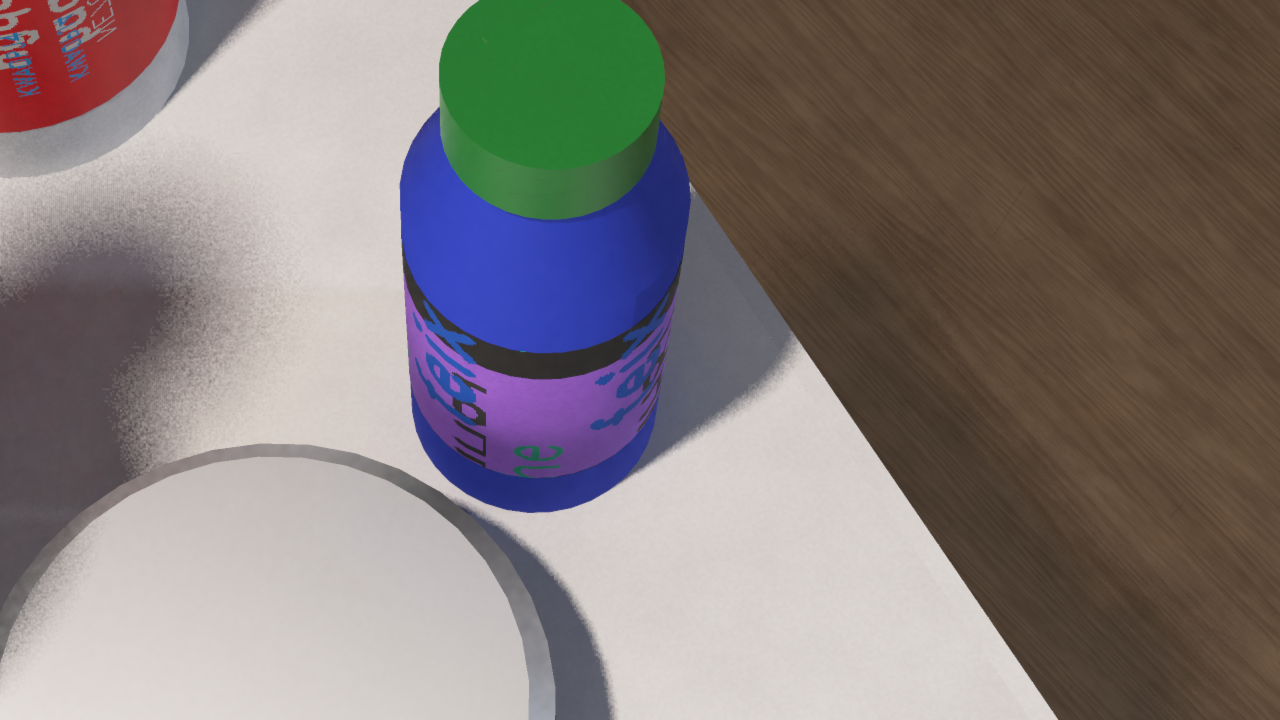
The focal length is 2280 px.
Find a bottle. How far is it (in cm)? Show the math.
Position in the image: (542, 251)
Opposite edges: (402, 256), (682, 256)
Size in pixels = 682 - 402 = 280 px
Real size: about 4.1 cm
Depth = focal length * real size / size in pixels = 2280 * 4.1 / 280 = 33.4 cm
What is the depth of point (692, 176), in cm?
194.8
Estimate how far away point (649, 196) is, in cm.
31.6
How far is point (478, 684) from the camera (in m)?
0.332
